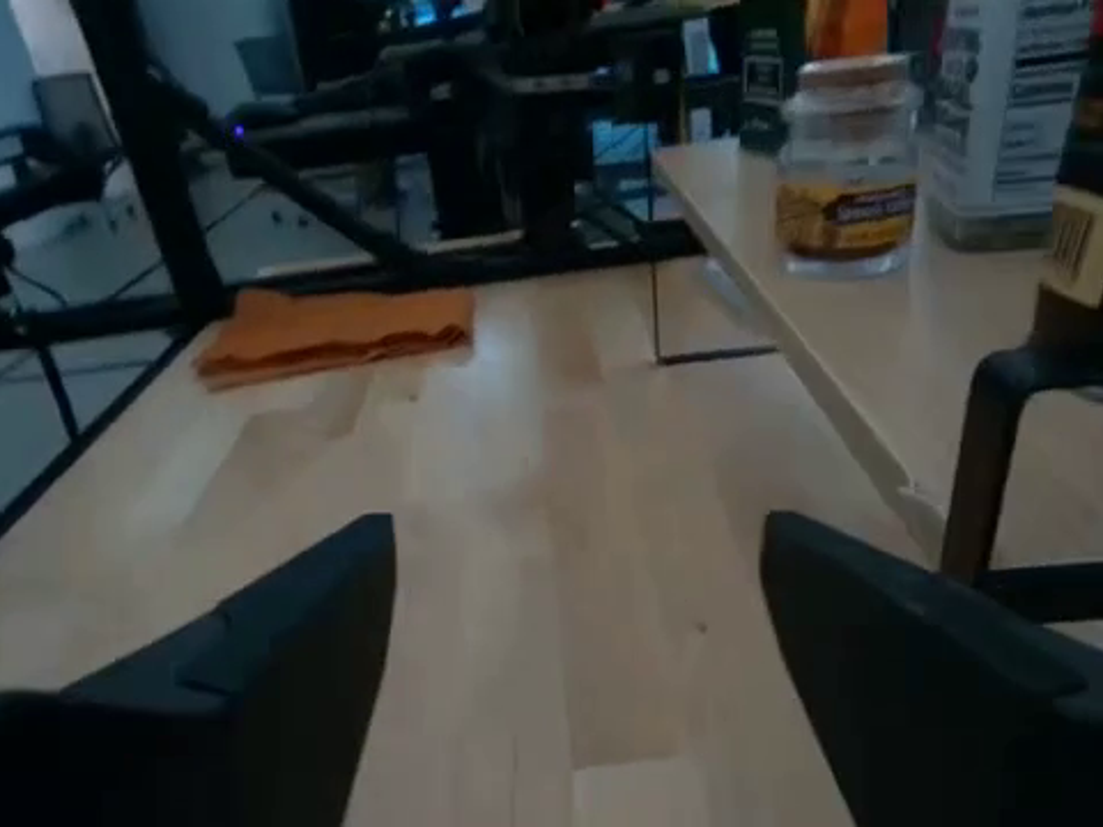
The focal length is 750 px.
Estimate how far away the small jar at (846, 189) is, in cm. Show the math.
Actual size ≈ 6.3 cm
Edges: (843, 277), (852, 59)
Size in pixels = √((852 − 843)² + (277 − 59)²) = 218 px
Depth = focal length × actual size ÷ size in pixels = 750 × 6.3 ÷ 218 = 21.7 cm
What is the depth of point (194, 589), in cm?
37.7
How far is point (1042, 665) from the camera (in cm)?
6.2
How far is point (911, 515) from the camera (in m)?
0.135
